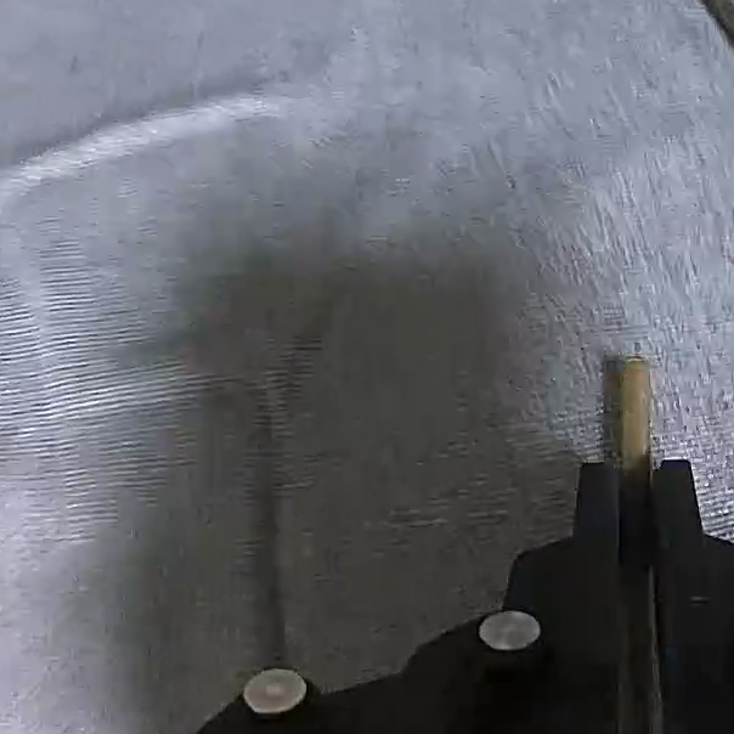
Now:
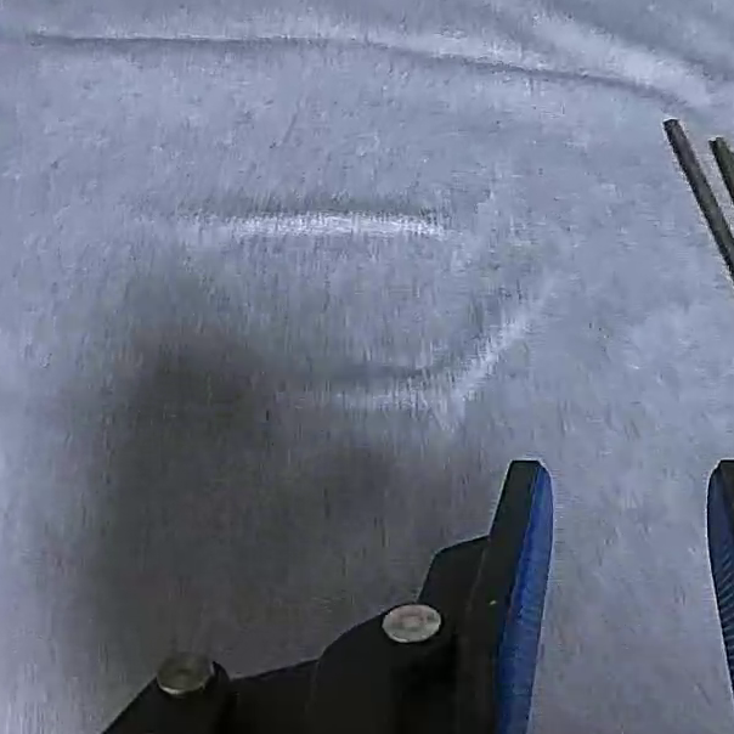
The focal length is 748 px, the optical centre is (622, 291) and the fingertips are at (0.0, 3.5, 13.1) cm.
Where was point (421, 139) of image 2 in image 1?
out of view
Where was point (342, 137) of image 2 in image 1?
[156, 25]
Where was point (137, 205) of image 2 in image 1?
out of view
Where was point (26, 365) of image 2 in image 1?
out of view
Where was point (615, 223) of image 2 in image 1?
[555, 33]
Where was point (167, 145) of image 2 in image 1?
out of view
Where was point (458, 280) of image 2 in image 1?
[304, 172]
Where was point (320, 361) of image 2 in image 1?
[123, 327]
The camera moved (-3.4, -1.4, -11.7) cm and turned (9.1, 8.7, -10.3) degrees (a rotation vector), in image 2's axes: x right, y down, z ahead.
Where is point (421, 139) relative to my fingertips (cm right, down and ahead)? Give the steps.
In image 1: out of view, so can't triangulate
Depth by eye ≈ 29.8 cm
Right of the camera ≈ -8.4 cm
Down from the camera ≈ -6.3 cm
Offset = (right, down, depth) - fingertips = (-8.4, -6.3, 29.8) - (0.0, 3.5, 13.1) = (-8.4, -9.8, 16.7) cm
Would closing now pinch that exact spot? no
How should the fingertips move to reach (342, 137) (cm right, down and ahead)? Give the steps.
In image 1: (156, 25)
Lens distortion: too large to triangulate
Depth by eye ≈ 28.4 cm
Right of the camera ≈ -11.4 cm
Down from the camera ≈ -6.2 cm
Offset = (right, down, depth) - fingertips = (-11.4, -6.2, 28.4) - (0.0, 3.5, 13.1) = (-11.4, -9.7, 15.3) cm
Would closing now pinch that exact spot? no
